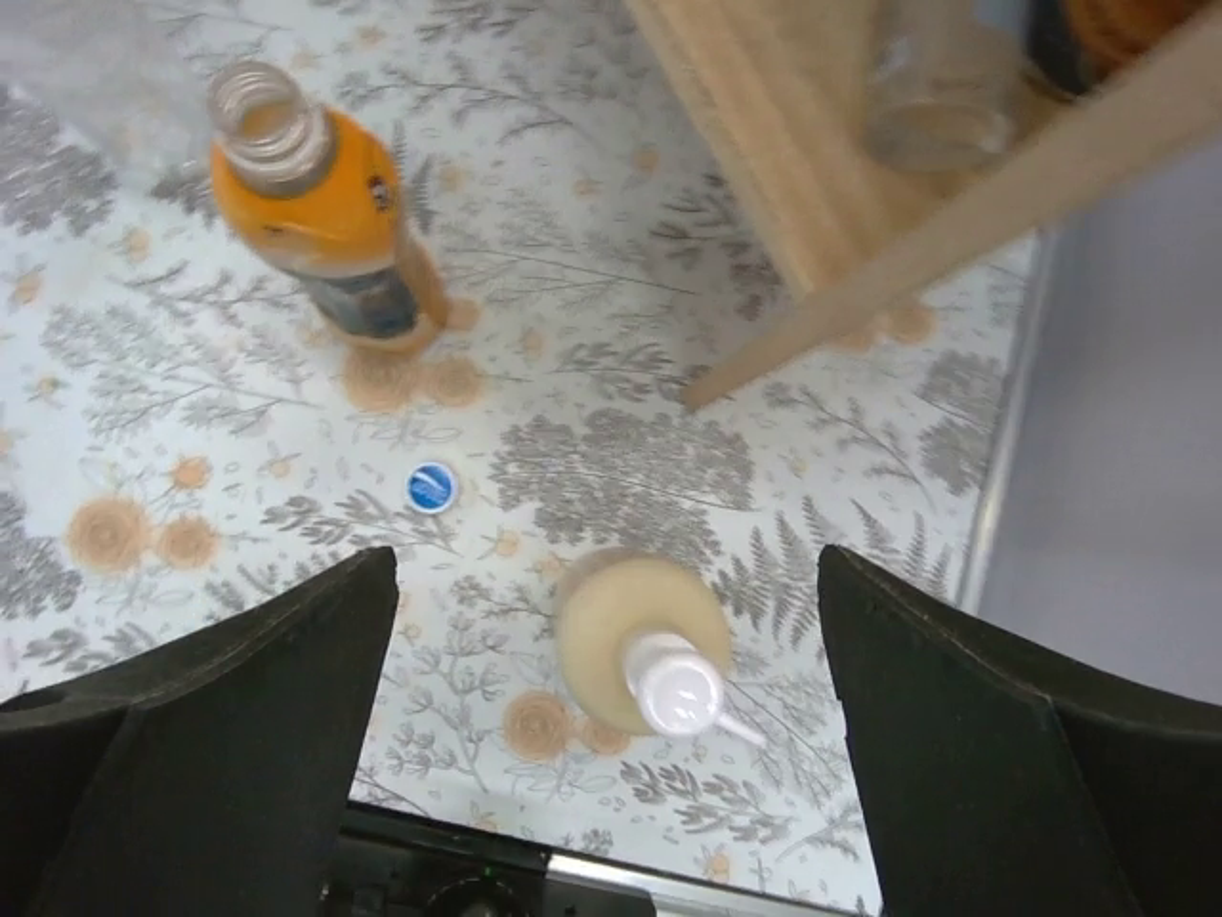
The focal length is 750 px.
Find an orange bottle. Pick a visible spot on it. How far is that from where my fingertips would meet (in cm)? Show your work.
Where the fingertips would meet: pixel (604, 563), depth ≈ 14.9 cm
Orange bottle: pixel (302, 180), depth ≈ 23.4 cm
Forward = object depth - fingertip depth = 23.4 - 14.9 = 8.5 cm
Right of the fingertips ≈ -9.6 cm
Down from the fingertips ≈ -10.9 cm
Straight-line distance = sqrt(forward^2 + right^2 + down^2) = sqrt(8.5^2 + (-9.6)^2 + (-10.9)^2) = 16.8 cm
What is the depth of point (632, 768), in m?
0.43
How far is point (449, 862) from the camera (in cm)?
41.8
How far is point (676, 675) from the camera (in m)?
0.25
